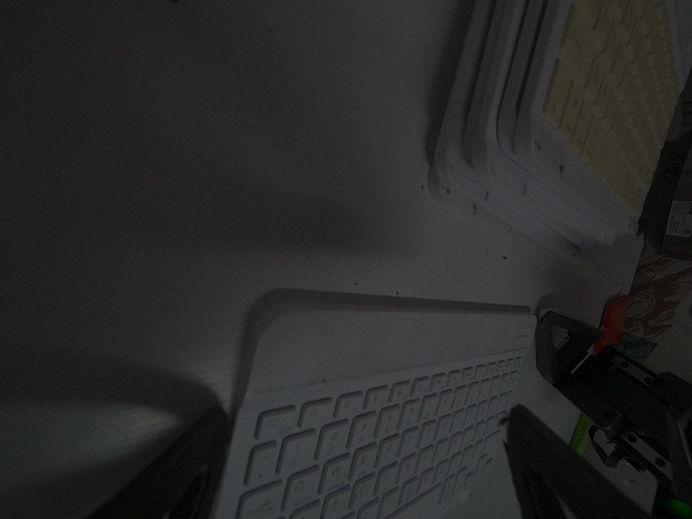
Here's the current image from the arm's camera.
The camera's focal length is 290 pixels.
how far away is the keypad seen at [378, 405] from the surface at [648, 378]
26.7 centimeters
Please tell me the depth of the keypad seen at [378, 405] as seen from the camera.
13.6 centimeters
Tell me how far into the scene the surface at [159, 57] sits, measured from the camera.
7.0 centimeters
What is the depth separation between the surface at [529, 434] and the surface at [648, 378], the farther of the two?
15.5 centimeters
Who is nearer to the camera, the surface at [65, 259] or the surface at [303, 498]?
the surface at [65, 259]
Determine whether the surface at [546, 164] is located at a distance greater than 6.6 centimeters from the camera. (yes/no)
yes
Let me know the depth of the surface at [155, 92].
7.1 centimeters
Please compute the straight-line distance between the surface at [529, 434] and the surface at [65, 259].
12.5 centimeters
